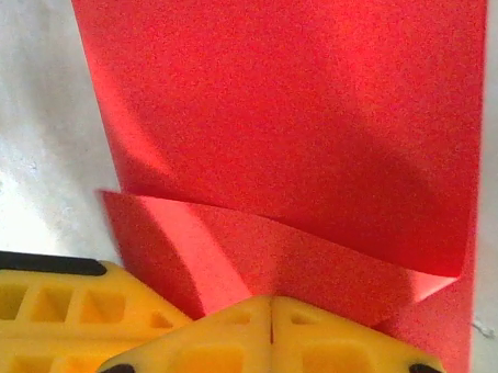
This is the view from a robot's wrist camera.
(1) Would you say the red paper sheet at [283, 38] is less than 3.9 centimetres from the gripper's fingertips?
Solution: No.
